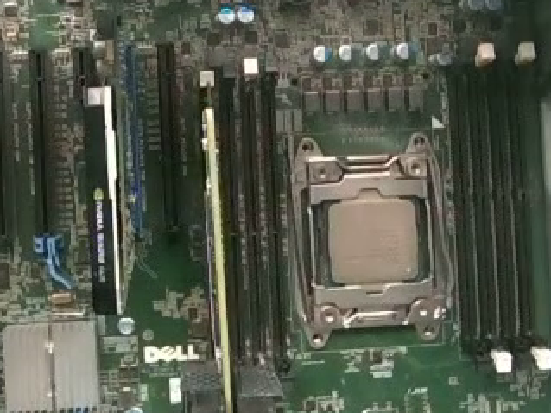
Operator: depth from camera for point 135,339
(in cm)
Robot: 33.6cm
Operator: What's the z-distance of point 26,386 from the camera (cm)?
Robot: 31.8cm
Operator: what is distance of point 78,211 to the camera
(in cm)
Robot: 32.4cm
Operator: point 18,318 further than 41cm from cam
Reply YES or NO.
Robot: NO
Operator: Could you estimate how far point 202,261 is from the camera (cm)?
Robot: 33.6cm
